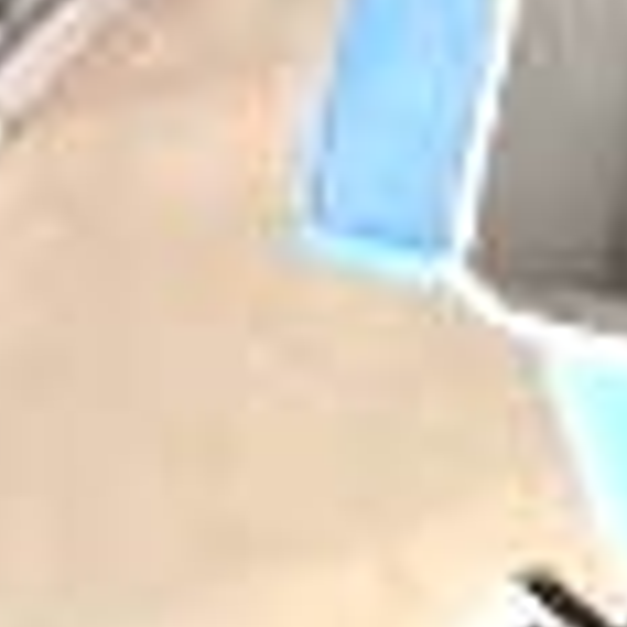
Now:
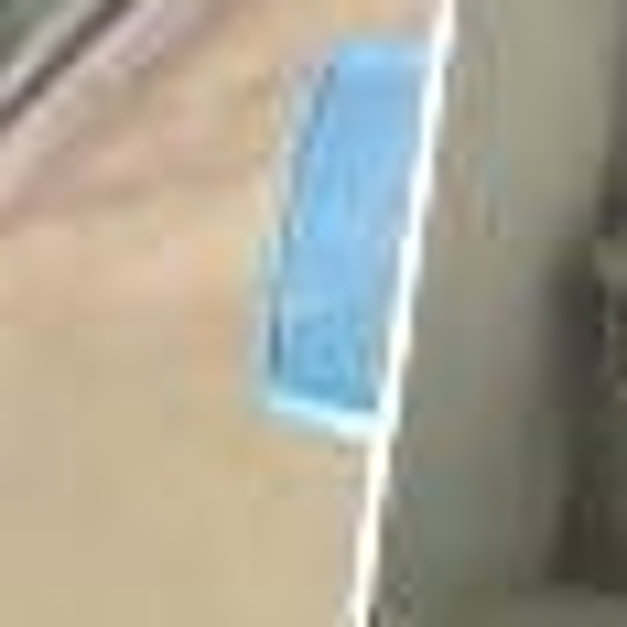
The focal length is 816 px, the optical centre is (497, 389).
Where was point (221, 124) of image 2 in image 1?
[254, 18]
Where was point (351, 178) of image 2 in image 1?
[402, 33]
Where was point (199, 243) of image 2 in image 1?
[229, 132]
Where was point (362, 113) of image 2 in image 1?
out of view
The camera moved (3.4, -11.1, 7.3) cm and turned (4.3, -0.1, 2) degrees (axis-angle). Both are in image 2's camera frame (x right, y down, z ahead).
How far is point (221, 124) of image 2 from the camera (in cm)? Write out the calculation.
Same point in image 1: (254, 18)
Lens distortion: too large to triangulate
Depth ~ 177.5 cm
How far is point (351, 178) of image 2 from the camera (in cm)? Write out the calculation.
Same point in image 1: (402, 33)
Lens distortion: too large to triangulate
Depth ~ 94.5 cm
